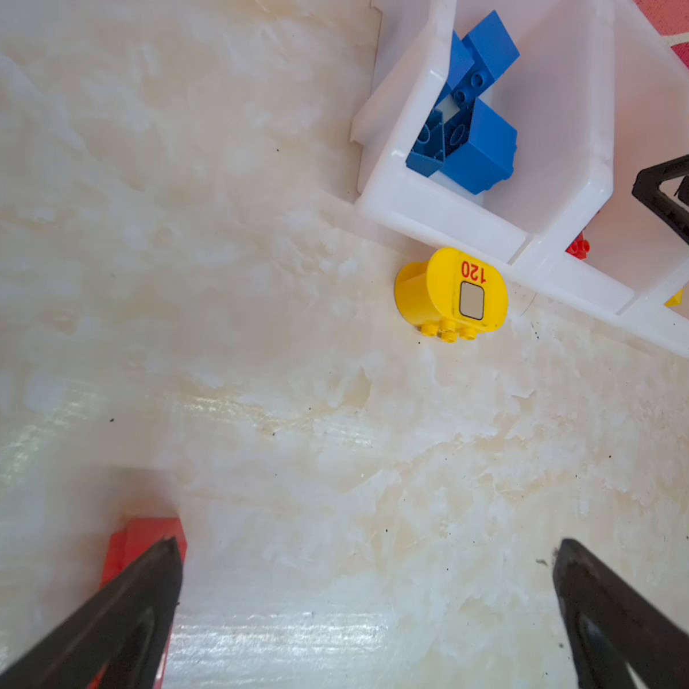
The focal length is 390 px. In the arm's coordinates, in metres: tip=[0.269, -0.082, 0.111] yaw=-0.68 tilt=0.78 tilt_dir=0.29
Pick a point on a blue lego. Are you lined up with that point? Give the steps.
Blue lego: at (479, 132)
Spot straight below the gripper: (256, 482)
Error right in the picture ~ 0.117 m
Error up in the picture ~ 0.186 m
Picture right, in the arm's axes = (cos(yaw), sin(yaw)) = (cos(-0.68), sin(-0.68)) = (0.778, -0.629)
Picture up, in the arm's axes = (-sin(yaw), cos(yaw)) = (0.629, 0.778)
Move = error right * picture right + error up * picture up = 0.117 * (0.778, -0.629) + 0.186 * (0.629, 0.778) = (0.208, 0.071) m
Target = tip + move = (0.269, -0.082) + (0.208, 0.071) = (0.477, -0.011) m
Length of the move = sqrt(0.208**2 + 0.071**2) = 0.220 m
Lined up (within 0.02 m)? 0.220 >= 0.02, so no
